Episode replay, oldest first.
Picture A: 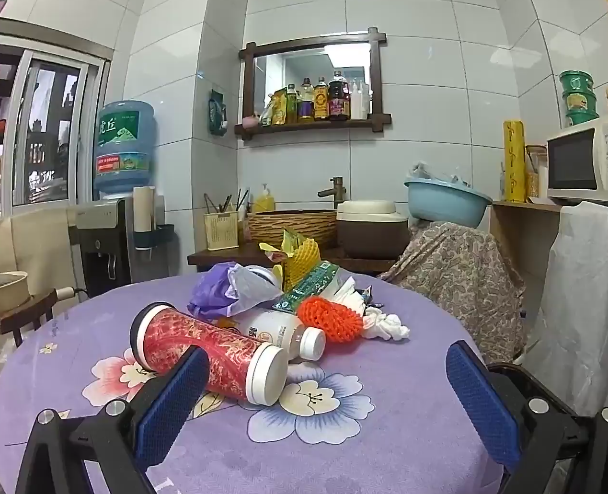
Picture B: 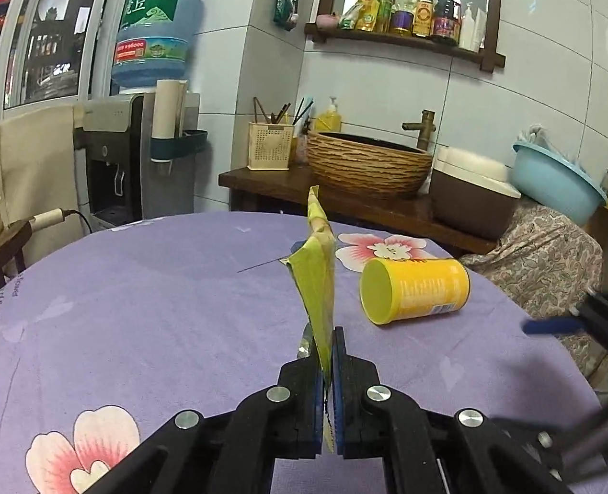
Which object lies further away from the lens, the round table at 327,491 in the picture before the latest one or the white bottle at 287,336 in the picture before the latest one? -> Looks like the white bottle.
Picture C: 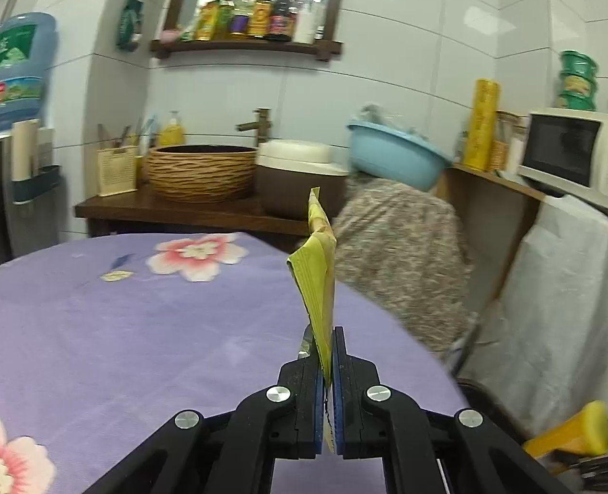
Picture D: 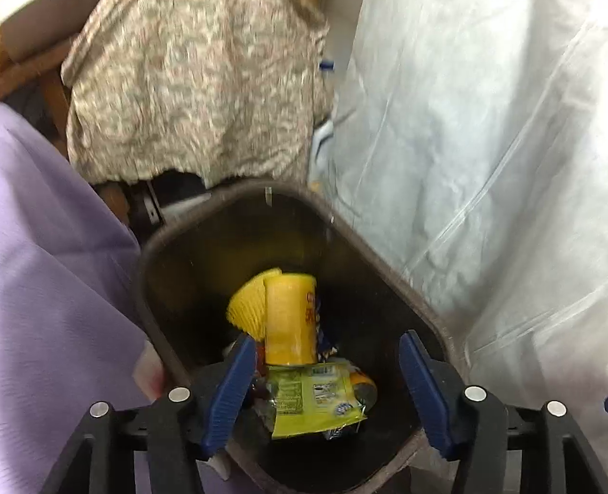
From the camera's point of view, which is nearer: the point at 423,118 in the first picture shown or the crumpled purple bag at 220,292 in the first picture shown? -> It looks like the crumpled purple bag at 220,292 in the first picture shown is nearer.
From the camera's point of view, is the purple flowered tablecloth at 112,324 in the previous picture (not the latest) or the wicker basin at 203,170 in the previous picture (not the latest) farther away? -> The wicker basin.
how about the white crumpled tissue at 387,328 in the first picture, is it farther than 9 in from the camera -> Yes
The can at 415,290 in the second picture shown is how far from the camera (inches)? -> Somewhere near 11.0 in.
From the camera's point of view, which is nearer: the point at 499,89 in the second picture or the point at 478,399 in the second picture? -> The point at 478,399 in the second picture is closer.
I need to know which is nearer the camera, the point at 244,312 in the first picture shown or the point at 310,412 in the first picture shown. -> It looks like the point at 310,412 in the first picture shown is nearer.
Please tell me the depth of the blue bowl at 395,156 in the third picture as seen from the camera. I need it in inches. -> Maybe 29.8 in.
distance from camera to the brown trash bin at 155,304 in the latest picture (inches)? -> 9.9 in, roughly.
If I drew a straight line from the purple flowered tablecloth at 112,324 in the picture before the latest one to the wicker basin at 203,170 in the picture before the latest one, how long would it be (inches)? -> Looks like 21.0 in.
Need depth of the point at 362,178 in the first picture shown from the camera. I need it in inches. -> I'd say 53.2 in.
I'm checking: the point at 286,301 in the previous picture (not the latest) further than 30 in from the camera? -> No
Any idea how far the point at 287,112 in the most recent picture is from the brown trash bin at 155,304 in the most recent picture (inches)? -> Around 21.7 in, point to point.
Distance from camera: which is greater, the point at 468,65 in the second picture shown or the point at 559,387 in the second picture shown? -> The point at 468,65 in the second picture shown, it's more distant.
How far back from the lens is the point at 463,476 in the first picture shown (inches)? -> 6.0 in from the camera.
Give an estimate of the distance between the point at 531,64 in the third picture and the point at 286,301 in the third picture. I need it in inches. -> Just about 47.7 in.
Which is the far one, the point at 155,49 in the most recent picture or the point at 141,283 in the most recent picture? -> The point at 155,49 in the most recent picture sits farther back.
